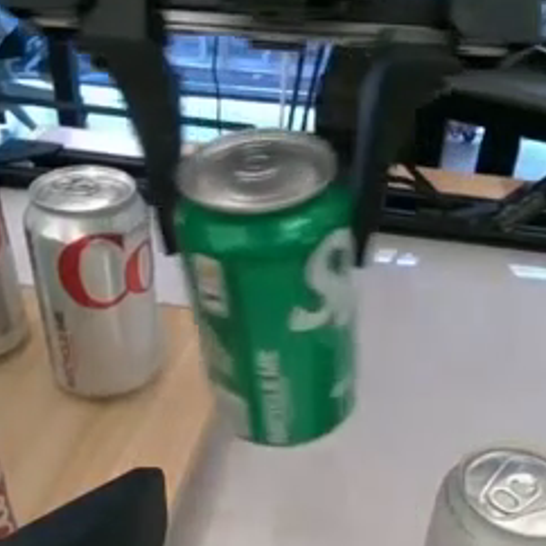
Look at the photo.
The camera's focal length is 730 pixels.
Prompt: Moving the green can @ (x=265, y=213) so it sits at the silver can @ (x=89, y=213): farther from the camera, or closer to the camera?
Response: farther

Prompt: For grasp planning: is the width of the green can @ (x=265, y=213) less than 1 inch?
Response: no

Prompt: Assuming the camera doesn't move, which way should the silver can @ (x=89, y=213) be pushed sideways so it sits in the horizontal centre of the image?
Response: right

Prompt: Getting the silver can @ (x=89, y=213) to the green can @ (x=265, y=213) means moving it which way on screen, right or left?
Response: right

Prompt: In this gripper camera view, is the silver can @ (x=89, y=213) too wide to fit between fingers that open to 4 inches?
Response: no

